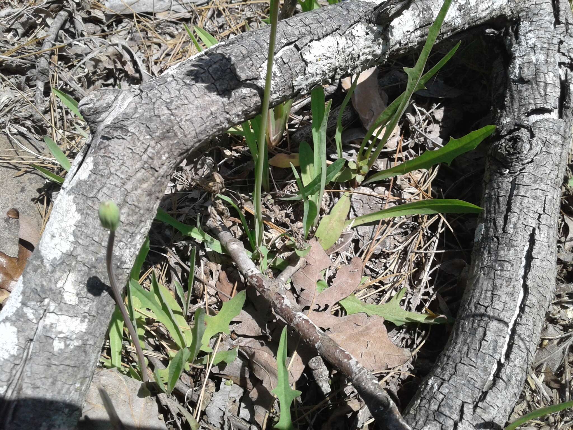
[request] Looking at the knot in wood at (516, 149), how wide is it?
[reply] 1.0 inches or so.
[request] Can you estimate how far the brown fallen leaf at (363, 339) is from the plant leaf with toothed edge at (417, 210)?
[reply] About 4.1 inches.
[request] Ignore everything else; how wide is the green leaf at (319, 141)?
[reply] Somewhere near 0.4 inches.
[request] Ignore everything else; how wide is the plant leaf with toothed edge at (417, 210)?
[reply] Somewhere near 0.4 inches.
